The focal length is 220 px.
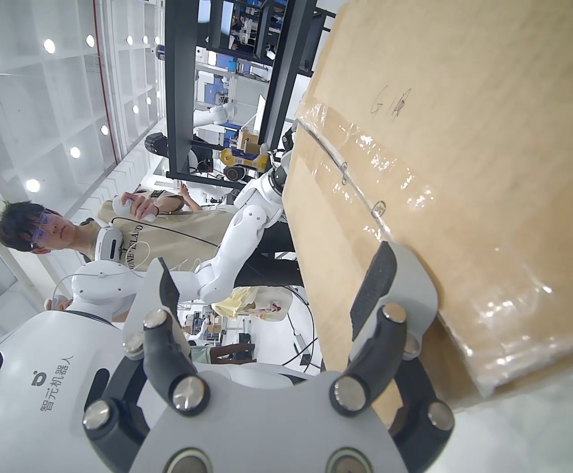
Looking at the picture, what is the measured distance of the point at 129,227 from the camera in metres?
0.873

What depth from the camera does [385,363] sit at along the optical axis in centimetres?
6.7

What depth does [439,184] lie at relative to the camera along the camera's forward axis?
102 mm

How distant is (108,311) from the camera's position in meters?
0.456

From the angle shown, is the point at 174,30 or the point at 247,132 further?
the point at 247,132

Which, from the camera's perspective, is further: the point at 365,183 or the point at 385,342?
the point at 365,183

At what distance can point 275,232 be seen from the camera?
3.227 ft

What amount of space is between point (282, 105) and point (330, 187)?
0.567 metres

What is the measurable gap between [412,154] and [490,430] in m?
0.271

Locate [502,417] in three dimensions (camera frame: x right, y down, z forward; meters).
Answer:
(0.203, 0.165, 0.178)

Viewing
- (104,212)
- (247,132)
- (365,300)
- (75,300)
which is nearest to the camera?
(365,300)

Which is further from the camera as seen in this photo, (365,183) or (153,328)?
(365,183)

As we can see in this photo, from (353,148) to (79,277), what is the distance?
1.927 feet

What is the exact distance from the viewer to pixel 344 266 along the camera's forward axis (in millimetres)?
177

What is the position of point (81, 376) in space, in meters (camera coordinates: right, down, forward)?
(-0.302, 0.208, 0.304)

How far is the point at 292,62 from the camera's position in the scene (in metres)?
0.574

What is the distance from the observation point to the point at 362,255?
147mm

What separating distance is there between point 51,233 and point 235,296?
0.958m

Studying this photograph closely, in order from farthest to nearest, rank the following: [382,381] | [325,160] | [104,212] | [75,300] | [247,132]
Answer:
[247,132] → [104,212] → [75,300] → [325,160] → [382,381]

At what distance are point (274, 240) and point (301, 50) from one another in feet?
2.242

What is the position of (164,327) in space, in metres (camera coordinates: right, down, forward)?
(-0.041, 0.031, 0.074)

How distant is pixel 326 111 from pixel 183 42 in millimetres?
662

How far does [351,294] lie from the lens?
0.167 m
